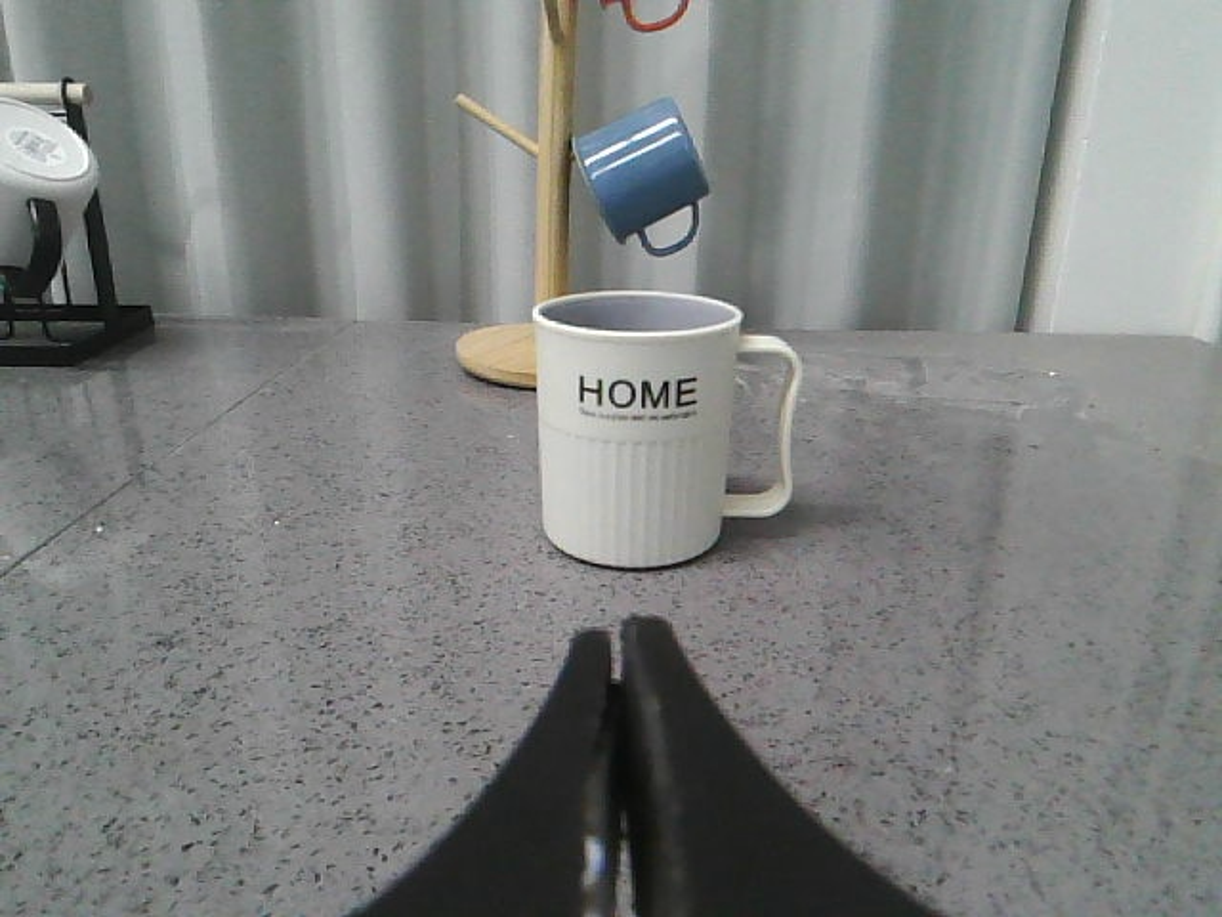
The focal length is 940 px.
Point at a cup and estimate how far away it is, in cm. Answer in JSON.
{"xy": [634, 373], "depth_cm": 34.4}
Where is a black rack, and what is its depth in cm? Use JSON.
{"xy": [73, 333], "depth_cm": 68.6}
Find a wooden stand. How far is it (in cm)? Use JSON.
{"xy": [499, 352], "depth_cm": 63.6}
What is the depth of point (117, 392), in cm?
57.5
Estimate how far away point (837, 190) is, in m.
0.78
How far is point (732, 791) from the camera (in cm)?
7.6
